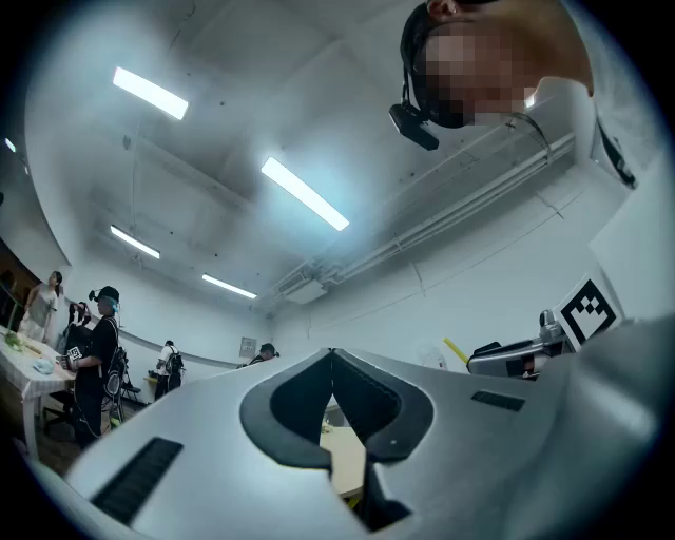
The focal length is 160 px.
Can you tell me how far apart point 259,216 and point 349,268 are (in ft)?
6.138

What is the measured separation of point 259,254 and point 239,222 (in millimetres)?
916

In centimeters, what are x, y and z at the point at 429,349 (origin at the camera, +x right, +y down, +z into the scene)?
(115.7, 99.5, 169.3)

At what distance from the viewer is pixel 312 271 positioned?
3.486 meters

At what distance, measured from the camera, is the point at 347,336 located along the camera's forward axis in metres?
2.967

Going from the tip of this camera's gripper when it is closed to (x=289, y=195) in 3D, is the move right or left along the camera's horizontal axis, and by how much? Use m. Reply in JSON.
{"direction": "left", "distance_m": 0.803}

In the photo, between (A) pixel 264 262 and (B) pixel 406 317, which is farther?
(A) pixel 264 262

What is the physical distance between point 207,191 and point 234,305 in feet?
11.593

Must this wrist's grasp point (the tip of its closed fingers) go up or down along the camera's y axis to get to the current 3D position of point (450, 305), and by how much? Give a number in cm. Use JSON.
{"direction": "down", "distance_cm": 45.8}

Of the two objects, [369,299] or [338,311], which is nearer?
[369,299]

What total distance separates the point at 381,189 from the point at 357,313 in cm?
240.2

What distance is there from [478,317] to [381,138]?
291.5cm

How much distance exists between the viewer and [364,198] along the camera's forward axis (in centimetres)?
276.5

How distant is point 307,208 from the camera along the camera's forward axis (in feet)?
8.911

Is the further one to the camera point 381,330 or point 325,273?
point 325,273

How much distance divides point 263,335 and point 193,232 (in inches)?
144.82

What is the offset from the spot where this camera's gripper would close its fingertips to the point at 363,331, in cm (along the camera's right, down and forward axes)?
(47.9, 108.3, 267.1)

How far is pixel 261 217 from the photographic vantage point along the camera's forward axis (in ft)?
8.705

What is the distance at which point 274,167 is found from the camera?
1392 mm

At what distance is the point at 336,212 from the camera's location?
1.919 metres

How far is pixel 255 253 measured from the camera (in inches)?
129.11

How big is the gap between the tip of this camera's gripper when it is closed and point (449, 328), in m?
2.463

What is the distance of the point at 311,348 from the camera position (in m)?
3.472

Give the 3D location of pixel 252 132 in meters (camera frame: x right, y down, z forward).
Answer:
(-1.161, -1.903, 1.632)

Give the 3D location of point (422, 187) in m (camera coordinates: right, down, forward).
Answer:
(1.548, -1.497, 2.484)
